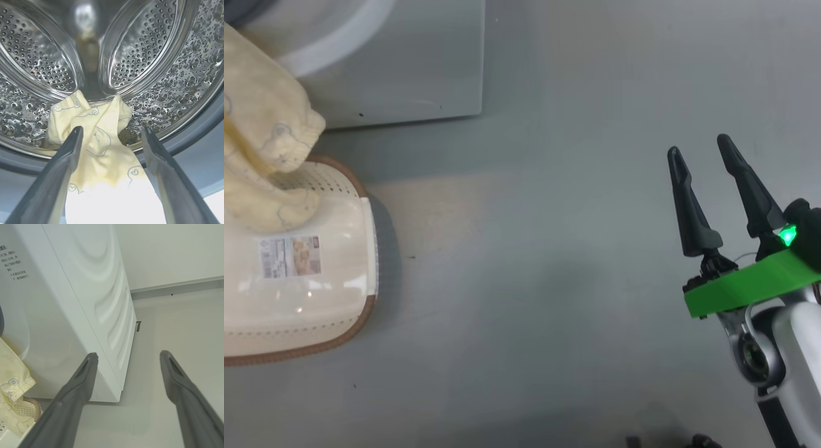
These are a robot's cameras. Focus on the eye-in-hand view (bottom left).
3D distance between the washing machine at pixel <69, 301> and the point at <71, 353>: 11.7 cm
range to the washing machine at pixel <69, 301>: 31.1 cm
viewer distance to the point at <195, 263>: 81.2 cm
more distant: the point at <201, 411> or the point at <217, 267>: The point at <217, 267>
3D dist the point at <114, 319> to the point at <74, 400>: 46.6 cm
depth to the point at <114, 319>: 53.3 cm
